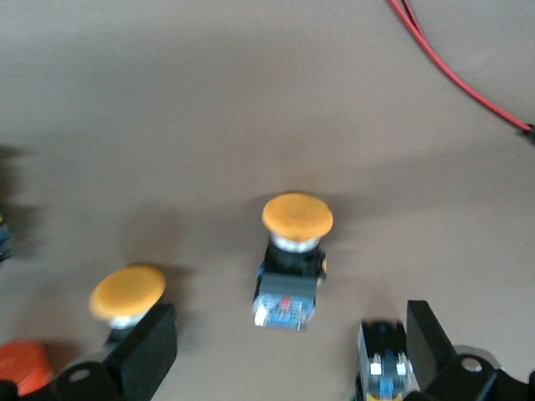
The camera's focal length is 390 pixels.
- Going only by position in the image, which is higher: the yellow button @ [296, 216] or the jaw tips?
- the yellow button @ [296, 216]
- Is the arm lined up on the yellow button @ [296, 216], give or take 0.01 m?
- no
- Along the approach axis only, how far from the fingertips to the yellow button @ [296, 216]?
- about 0.052 m
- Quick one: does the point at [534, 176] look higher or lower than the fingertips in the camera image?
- higher
